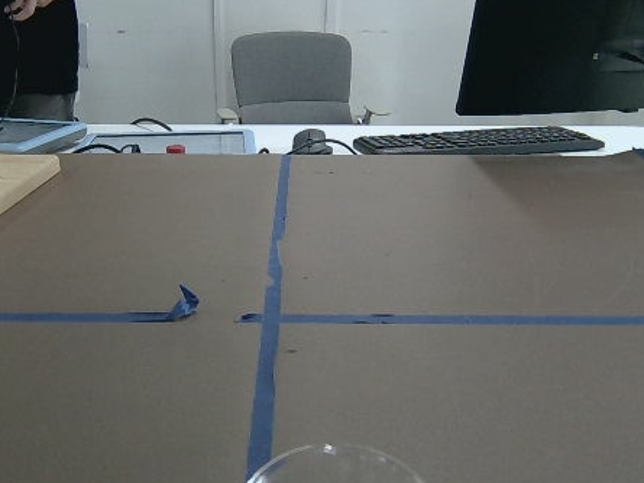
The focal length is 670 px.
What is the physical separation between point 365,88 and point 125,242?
7.379ft

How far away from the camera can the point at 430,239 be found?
52.2cm

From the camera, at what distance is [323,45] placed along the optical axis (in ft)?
7.959

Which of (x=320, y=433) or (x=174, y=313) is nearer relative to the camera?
(x=320, y=433)

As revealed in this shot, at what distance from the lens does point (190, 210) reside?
0.573 m

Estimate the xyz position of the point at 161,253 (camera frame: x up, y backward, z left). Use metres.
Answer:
(-0.009, -0.481, 0.117)

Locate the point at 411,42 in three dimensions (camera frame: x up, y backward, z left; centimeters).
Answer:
(77.0, -259.5, -34.6)

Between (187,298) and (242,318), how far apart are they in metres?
0.039

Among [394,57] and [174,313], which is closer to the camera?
[174,313]

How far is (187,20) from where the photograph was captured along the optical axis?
8.212 feet

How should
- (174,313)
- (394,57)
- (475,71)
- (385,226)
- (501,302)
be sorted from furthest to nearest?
(394,57) → (475,71) → (385,226) → (501,302) → (174,313)

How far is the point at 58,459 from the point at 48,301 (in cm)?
15.6

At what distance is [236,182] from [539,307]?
1.108 feet

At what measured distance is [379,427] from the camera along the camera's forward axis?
0.301m

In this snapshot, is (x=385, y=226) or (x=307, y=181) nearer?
(x=385, y=226)

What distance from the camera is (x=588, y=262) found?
19.12 inches

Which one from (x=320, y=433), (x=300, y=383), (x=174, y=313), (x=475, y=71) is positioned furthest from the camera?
(x=475, y=71)

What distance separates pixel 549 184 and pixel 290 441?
474 millimetres

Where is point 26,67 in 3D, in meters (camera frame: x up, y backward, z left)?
(0.431, -1.616, 0.728)

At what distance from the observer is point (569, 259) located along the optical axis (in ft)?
1.610

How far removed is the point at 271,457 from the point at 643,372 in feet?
0.656

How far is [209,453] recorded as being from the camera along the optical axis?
0.280m

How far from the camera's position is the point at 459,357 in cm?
35.9
